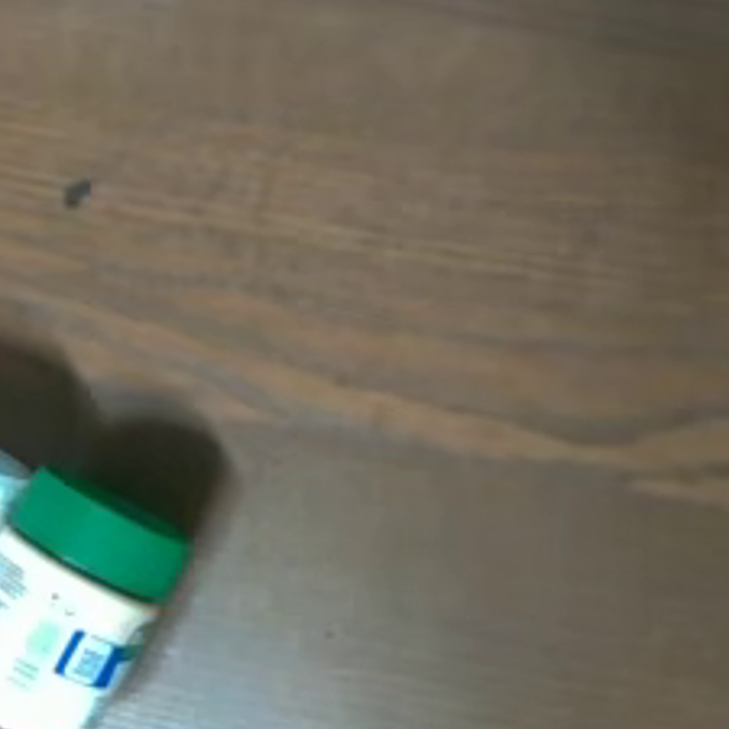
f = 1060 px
Prompt: Jaw opening for the green lid? No need to be exact.
Response: 28 mm

Prompt: How long is the green lid at its longest point? No need to be exact.
Response: 65 mm

Prompt: How far does the camera sit from the green lid? No need to be exact.
Response: 377 mm

